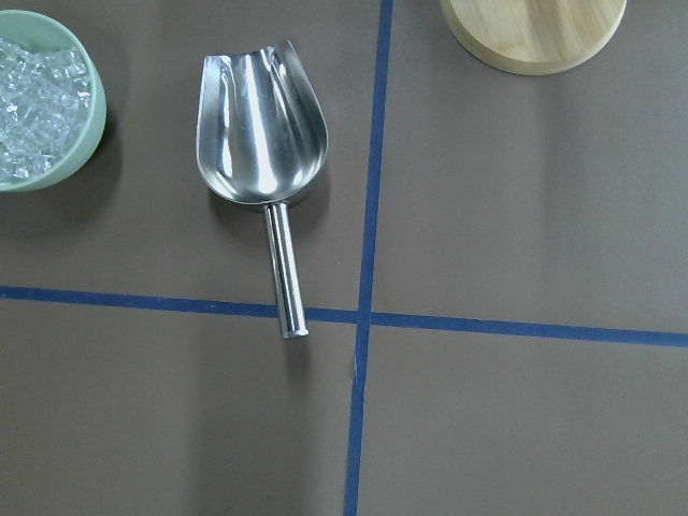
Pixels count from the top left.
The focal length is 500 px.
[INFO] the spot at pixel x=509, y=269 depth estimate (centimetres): 38.6
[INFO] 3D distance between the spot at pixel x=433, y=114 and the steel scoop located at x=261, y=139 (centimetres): 13.9
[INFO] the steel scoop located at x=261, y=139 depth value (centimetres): 38.2
